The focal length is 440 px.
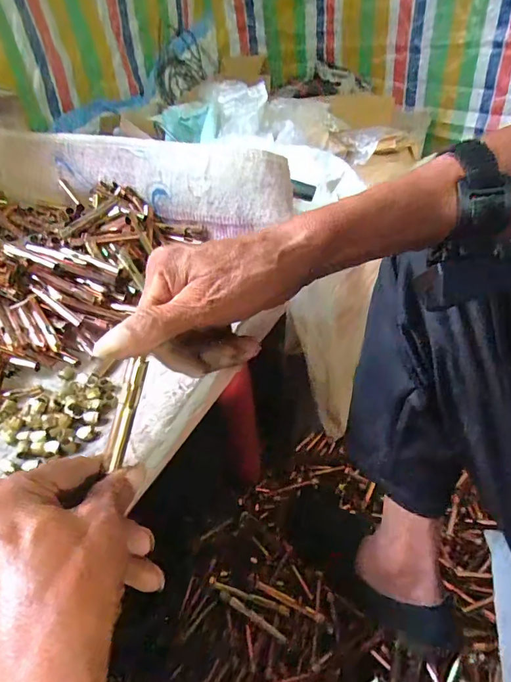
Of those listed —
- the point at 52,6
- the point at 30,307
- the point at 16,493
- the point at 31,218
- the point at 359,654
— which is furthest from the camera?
the point at 52,6

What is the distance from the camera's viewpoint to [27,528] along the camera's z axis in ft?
0.597

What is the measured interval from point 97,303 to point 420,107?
1169mm

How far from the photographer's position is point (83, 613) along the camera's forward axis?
165 mm

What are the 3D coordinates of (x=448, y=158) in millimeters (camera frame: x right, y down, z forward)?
(124, -117, 283)

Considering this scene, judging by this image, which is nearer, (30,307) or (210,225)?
(30,307)

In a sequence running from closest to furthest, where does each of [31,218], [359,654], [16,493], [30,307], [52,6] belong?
[16,493]
[30,307]
[359,654]
[31,218]
[52,6]

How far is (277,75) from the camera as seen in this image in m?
1.482

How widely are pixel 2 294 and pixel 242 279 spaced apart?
35.4cm

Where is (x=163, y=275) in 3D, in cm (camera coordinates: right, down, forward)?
(-5.5, -3.9, 26.2)

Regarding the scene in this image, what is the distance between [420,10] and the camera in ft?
3.341

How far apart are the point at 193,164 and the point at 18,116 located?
41.5 centimetres

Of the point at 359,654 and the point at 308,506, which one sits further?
the point at 308,506

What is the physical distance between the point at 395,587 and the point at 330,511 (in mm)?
218

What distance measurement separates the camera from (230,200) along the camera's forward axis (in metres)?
0.597

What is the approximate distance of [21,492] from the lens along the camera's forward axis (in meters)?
0.196

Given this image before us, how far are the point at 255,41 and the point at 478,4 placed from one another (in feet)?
2.350

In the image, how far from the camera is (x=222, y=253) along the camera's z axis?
26.0cm

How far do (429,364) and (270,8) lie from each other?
1.389 meters

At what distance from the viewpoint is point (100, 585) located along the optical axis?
0.576ft

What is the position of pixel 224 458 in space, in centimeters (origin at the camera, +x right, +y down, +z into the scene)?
(-6.0, 22.5, 84.8)

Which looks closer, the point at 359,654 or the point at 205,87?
the point at 359,654

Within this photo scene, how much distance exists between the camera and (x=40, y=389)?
45.3cm
